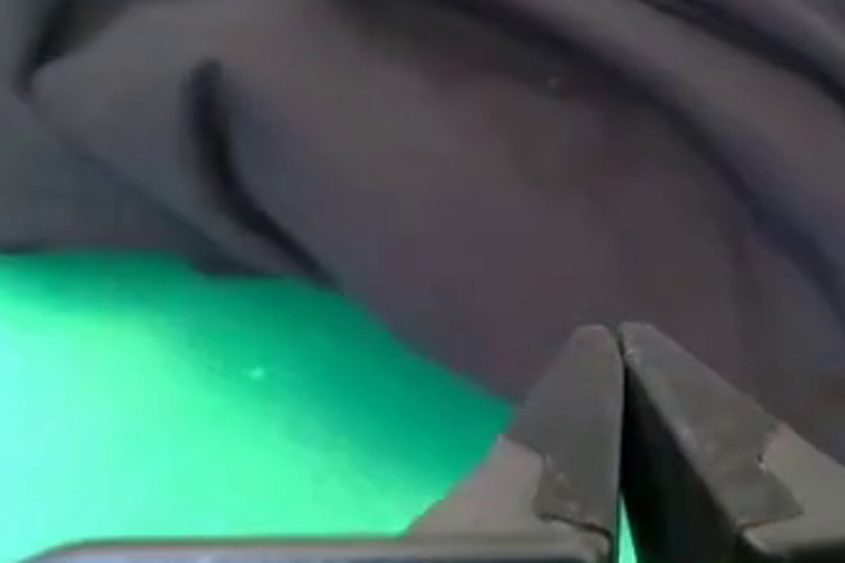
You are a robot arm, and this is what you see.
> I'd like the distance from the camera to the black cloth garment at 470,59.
Along the camera's viewing axis, the black cloth garment at 470,59 is 7.5 in out.
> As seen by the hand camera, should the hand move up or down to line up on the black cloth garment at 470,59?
Per the wrist feed, pointing the jaws at the black cloth garment at 470,59 needs a move up.
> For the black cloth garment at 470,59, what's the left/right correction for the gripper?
Seen from the wrist camera, the black cloth garment at 470,59 is offset from the fingertips by 0.9 in left.
